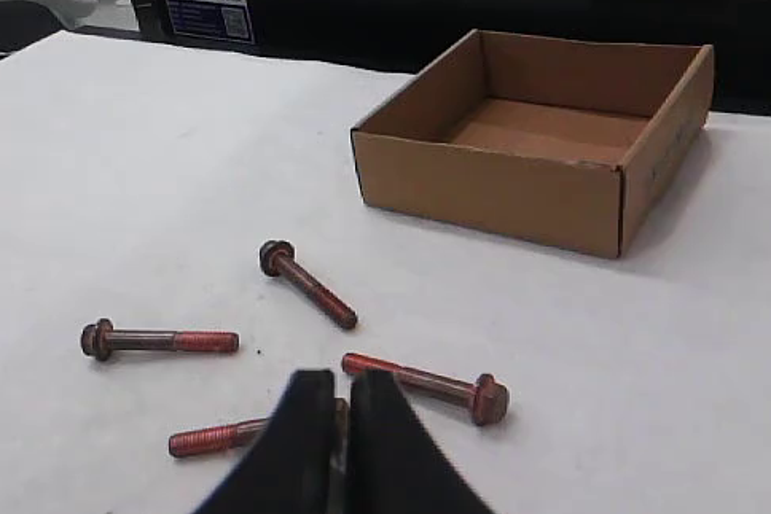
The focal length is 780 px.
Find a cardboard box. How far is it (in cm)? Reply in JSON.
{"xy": [540, 139], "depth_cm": 47.8}
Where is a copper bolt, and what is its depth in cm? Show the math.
Pixel: (101, 338)
Edge pixels: (80, 339), (238, 339)
Size in the image = 238 - 80 = 158 px
Real size ≈ 7.5 cm
Depth = focal length · real size / size in the image = 780 · 7.5 / 158 = 37.0 cm
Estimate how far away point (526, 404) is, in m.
0.308
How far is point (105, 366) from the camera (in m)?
0.369
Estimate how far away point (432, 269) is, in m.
0.390
